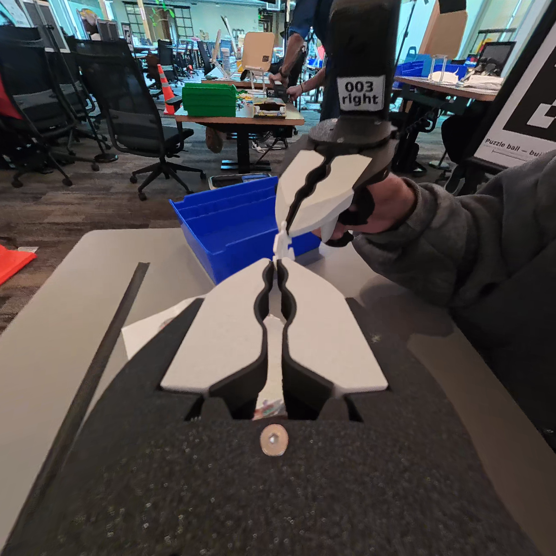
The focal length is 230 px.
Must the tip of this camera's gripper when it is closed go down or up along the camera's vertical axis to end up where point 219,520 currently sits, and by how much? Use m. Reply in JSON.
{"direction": "down", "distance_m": 0.050}

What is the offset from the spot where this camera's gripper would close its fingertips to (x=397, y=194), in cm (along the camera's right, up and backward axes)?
(13.2, 8.2, -11.2)

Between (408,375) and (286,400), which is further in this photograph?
(286,400)

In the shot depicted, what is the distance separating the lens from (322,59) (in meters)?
3.36

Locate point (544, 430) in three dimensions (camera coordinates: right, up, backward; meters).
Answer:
(0.344, -0.196, -0.301)

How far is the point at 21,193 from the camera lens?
2035 millimetres

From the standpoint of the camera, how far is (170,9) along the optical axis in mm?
4840

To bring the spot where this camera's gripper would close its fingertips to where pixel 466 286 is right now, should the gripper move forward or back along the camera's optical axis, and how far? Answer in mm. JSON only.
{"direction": "forward", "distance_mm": 230}

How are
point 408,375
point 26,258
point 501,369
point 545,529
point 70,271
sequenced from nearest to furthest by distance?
point 408,375 → point 545,529 → point 501,369 → point 70,271 → point 26,258

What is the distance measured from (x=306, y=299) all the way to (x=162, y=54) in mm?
6912

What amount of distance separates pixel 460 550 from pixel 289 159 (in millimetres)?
223

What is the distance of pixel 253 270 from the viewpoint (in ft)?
0.37

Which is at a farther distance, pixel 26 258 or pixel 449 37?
pixel 449 37

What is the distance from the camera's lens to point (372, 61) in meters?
0.17

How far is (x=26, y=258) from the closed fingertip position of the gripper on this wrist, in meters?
1.95

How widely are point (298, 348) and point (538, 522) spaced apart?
39.0 cm

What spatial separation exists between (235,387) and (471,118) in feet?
8.24

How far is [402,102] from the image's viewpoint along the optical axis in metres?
2.95

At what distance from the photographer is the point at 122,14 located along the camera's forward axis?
4.92 metres

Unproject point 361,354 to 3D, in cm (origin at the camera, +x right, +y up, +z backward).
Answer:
(2.6, -2.4, -7.2)

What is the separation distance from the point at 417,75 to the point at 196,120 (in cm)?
235.9

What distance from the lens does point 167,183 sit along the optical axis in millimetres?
2293

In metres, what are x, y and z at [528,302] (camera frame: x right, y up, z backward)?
(0.330, -0.032, -0.307)

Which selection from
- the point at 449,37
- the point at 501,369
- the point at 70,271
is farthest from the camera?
the point at 449,37

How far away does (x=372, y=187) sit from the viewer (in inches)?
8.78

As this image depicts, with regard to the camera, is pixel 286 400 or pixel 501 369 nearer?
pixel 286 400

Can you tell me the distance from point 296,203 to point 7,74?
2.82 meters
